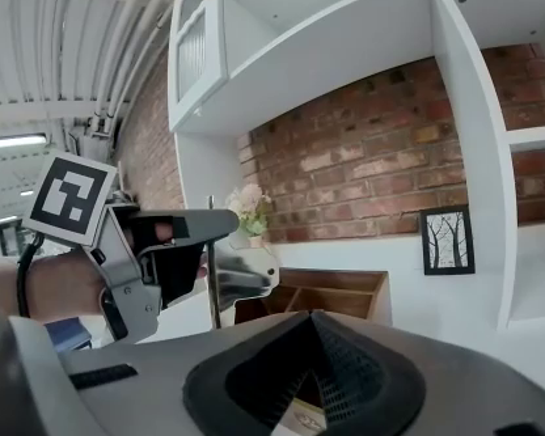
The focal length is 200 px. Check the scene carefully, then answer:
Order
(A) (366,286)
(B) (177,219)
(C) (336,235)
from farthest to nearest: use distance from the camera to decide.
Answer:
(C) (336,235)
(A) (366,286)
(B) (177,219)

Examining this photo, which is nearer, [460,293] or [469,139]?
[469,139]

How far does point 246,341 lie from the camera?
0.080m

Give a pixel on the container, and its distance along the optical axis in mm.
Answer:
(329,282), 259 mm

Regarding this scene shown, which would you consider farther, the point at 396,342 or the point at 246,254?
the point at 246,254

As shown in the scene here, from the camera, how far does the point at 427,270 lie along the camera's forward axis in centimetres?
35.3

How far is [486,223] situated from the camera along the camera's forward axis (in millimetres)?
198

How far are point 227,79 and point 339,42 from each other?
245mm

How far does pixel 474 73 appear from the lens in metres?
0.126

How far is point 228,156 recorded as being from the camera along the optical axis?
28.17 inches

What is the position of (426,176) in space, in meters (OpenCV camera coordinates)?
(0.390, -0.109, 0.406)

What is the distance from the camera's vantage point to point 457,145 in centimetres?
33.7

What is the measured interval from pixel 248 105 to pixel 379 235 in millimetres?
529

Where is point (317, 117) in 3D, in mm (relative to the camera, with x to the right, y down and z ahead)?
(137, -326, 582)

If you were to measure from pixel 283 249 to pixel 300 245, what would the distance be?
0.077 m

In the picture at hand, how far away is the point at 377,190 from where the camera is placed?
501 mm

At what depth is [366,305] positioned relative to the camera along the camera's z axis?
0.594 ft

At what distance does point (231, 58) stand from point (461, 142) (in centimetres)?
53.6
